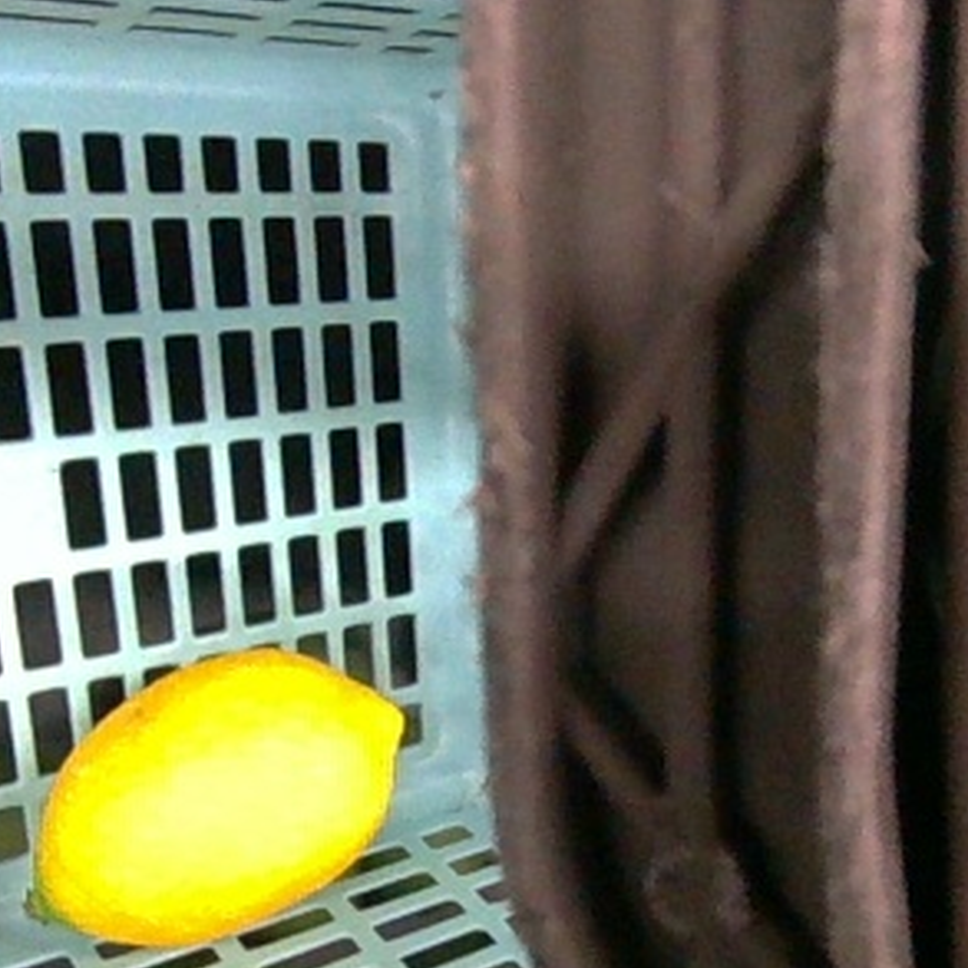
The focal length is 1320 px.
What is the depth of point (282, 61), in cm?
31.0
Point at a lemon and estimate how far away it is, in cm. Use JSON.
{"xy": [223, 791], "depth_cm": 29.0}
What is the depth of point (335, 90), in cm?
32.1
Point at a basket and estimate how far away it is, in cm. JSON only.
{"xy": [31, 279], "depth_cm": 29.2}
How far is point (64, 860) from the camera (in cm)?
28.3
